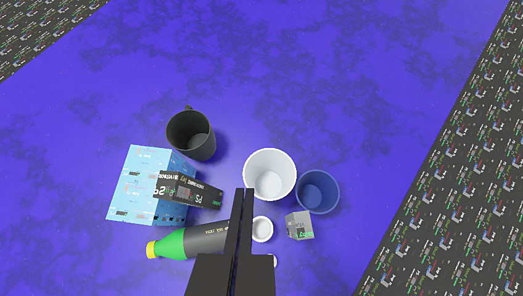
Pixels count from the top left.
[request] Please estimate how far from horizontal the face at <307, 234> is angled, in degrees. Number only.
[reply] 0
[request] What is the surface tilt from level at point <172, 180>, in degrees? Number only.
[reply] 14
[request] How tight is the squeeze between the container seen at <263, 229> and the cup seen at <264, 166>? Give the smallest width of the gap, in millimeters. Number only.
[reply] 31
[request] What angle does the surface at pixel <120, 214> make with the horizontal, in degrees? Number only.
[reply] 0
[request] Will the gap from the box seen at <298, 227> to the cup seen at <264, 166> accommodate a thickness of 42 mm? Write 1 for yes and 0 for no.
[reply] 0
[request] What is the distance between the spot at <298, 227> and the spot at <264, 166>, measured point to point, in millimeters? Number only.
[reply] 166
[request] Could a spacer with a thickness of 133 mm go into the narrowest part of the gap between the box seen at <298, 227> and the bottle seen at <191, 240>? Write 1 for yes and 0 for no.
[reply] 0
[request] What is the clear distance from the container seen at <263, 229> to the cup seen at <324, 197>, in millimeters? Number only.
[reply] 63
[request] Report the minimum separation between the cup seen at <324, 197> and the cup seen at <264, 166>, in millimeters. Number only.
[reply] 9
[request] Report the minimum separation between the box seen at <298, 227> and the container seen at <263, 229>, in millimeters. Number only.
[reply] 28
